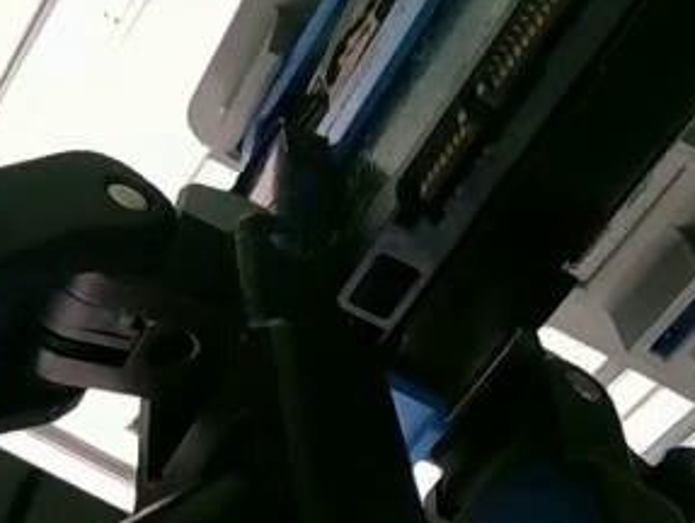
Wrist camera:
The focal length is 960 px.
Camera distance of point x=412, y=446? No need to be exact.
13 centimeters
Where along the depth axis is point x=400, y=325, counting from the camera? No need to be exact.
12 centimeters
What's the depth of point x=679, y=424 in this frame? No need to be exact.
35 centimeters
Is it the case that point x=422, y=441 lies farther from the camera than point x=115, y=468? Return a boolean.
false
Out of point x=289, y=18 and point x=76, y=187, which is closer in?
point x=76, y=187
